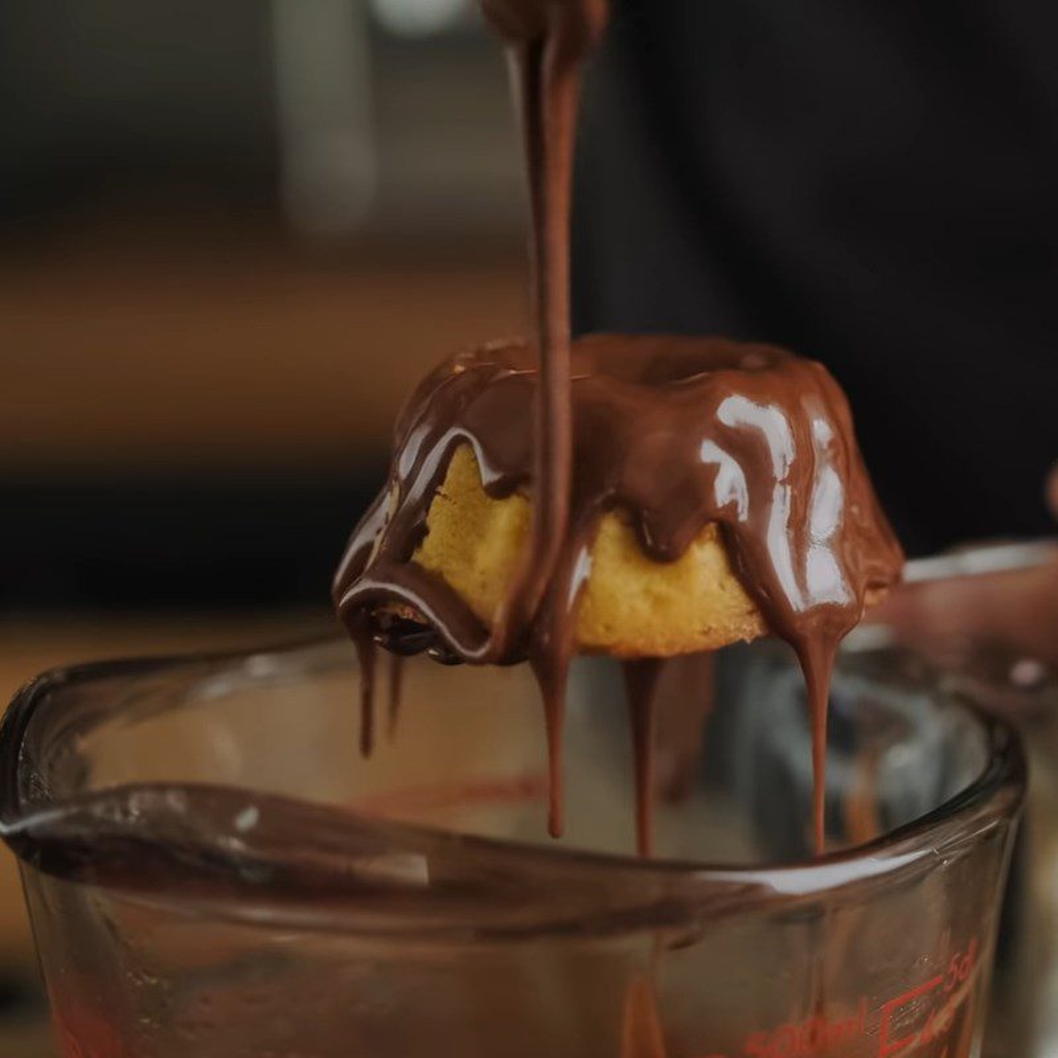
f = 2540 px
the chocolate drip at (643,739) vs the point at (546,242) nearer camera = the point at (546,242)
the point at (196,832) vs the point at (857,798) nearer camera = the point at (196,832)
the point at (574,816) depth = 36.5 cm
